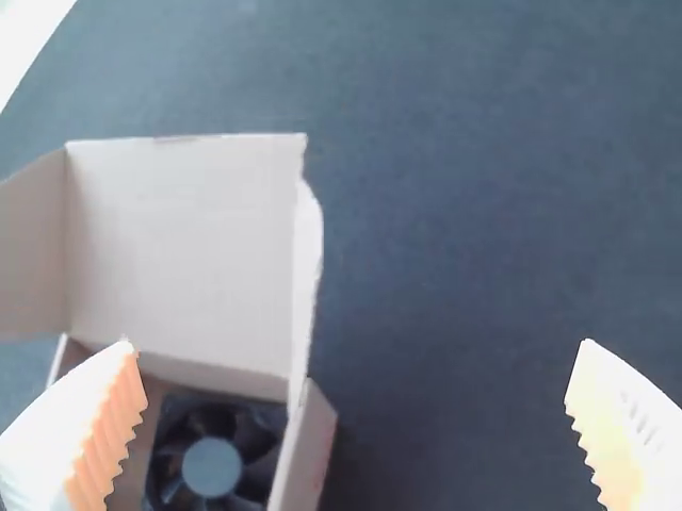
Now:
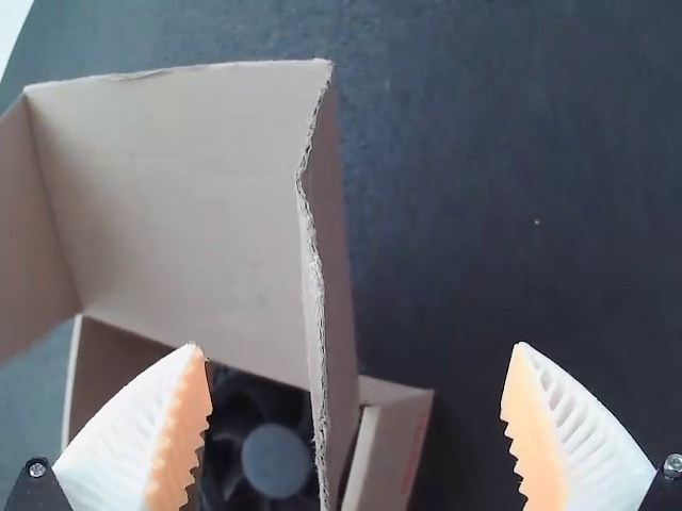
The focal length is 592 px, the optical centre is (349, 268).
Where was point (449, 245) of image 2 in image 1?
[345, 319]
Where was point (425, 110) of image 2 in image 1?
[329, 227]
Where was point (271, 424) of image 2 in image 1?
[210, 437]
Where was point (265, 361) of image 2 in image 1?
[227, 353]
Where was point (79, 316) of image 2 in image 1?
[65, 336]
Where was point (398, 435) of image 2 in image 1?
[316, 425]
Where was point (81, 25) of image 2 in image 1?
[48, 140]
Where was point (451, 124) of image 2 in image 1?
[348, 236]
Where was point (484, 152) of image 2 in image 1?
[372, 255]
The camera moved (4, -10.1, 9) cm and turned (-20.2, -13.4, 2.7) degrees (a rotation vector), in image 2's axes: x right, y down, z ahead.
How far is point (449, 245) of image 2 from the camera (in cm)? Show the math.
In image 1: (345, 319)
Lens distortion: small
With the camera's turn undone = (345, 319) rotated by (20.2, 13.4, -2.7) degrees = (487, 101)
Shift in y = 101 − 245 = -144 px
Pixels from centre = 101 − 268 = -167 px
Depth = (focal length × move down − pixels from centre × move ahead) ÷ shift = (592 × (-10.1) − (-167) × 9) ÷ (-144) = (-5979.2 − (-1503)) ÷ (-144) = -4476.2 ÷ (-144) = 31.1 cm
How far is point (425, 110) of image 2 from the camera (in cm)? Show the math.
In image 1: (329, 227)
Lens distortion: too large to triangulate
Estimated depth ≈ 32.7 cm
